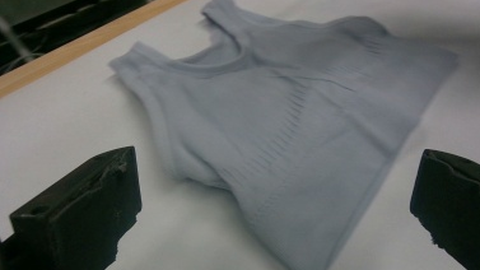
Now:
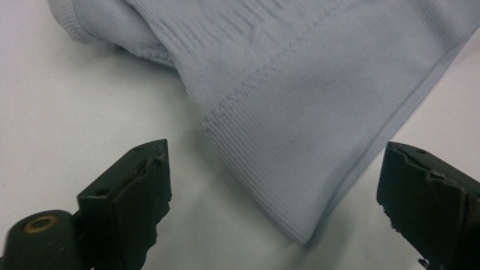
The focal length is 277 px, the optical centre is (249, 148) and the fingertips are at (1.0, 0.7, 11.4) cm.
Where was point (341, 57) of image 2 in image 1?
[322, 173]
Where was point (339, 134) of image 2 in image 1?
[328, 217]
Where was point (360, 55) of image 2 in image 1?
[333, 169]
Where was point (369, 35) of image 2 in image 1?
[337, 157]
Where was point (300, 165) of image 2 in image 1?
[308, 239]
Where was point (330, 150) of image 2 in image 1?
[324, 229]
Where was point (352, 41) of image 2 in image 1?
[327, 162]
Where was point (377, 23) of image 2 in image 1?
[341, 149]
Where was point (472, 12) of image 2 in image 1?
[395, 134]
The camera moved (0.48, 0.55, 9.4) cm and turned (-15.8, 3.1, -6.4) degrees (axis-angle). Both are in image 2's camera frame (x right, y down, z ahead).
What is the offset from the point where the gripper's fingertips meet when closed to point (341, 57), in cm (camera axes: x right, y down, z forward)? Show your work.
In image 1: (322, 173)
Lens distortion: small
Without the rotation = (322, 173) rotated by (15.8, -3.1, 6.4) degrees = (308, 103)
Disparity in y = 103 - 57 = 46 px
Pixels from centre = 103 - 148 = -45 px
Depth = (focal length * move down - pixels from centre * move ahead) / disparity = (277 * 0.55 - (-45) * 9.4) / 46 = (152.35 - (-423)) / 46 = 575.35 / 46 = 12.5 cm
Right of the camera = (x - centre x) * depth / focal length = (341 - 249) * 12.5 / 277 = 4.2 cm
Down from the camera = (y - centre y) * depth / focal length = (57 - 148) * 12.5 / 277 = -4.1 cm
Offset = (right, down, depth) - fingertips = (4.2, -4.1, 12.5) - (1.0, 0.7, 11.4) = (3.2, -4.8, 1.1) cm
Between the fingers? no
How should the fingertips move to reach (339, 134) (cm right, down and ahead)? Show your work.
In image 1: (328, 217)
Lens distortion: small
Without the rotation = (328, 217) rotated by (15.8, -3.1, 6.4) degrees = (306, 146)
Disparity in x = 306 - 339 = -33 px
Pixels from centre = 306 - 249 = 57 px
Depth = (focal length * move right - pixels from centre * move ahead) / disparity = (277 * 0.48 - 57 * 9.4) / (-33) = (132.96 - 535.8) / (-33) = -402.84 / (-33) = 12.2 cm
Right of the camera = (x - centre x) * depth / focal length = (339 - 249) * 12.2 / 277 = 4.0 cm
Down from the camera = (y - centre y) * depth / focal length = (134 - 148) * 12.2 / 277 = -0.6 cm
Offset = (right, down, depth) - fingertips = (4.0, -0.6, 12.2) - (1.0, 0.7, 11.4) = (3.0, -1.3, 0.8) cm
Between the fingers? maybe
